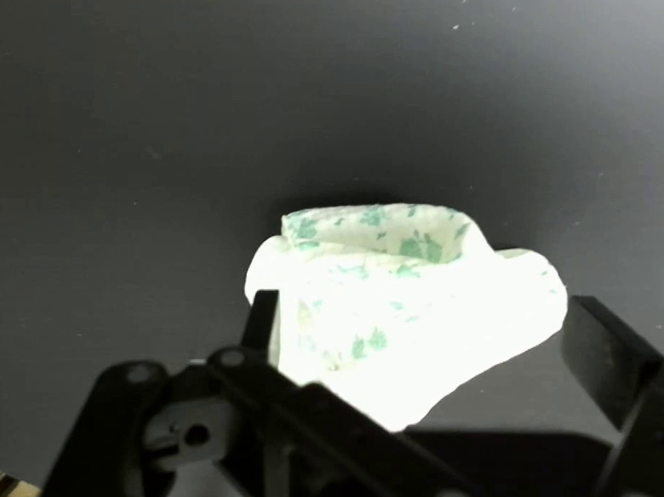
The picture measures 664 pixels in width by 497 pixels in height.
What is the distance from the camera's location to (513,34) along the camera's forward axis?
0.873ft

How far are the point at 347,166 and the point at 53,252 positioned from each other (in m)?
0.226

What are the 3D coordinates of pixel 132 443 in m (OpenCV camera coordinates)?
(-0.033, 0.033, 0.088)

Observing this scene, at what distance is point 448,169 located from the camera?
0.979 ft

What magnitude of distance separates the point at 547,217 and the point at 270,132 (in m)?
0.166

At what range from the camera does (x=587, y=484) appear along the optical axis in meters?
0.084

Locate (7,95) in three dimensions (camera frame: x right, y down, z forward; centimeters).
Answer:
(-20.8, -9.8, 33.5)

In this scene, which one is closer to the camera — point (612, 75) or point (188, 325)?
point (612, 75)

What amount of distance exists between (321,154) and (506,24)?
4.64 inches

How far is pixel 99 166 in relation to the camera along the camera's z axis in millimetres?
342

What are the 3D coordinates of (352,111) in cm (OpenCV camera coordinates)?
(1.1, -7.7, 29.6)

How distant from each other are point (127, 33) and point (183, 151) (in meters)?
0.073

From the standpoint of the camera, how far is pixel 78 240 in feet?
1.208

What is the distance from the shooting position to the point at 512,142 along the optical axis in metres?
0.286

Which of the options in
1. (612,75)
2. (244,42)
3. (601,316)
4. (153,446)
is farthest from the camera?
(244,42)

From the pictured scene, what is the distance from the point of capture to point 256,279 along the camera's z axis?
0.317 meters

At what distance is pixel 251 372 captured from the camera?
0.362 ft

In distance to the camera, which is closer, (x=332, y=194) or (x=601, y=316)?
(x=601, y=316)

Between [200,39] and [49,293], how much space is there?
0.226 metres

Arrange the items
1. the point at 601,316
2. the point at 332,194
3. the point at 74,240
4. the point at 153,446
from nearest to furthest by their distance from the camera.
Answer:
the point at 153,446, the point at 601,316, the point at 332,194, the point at 74,240

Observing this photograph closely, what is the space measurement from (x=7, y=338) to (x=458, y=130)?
1.249 feet

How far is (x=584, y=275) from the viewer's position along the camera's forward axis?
307 mm

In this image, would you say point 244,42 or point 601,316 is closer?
point 601,316
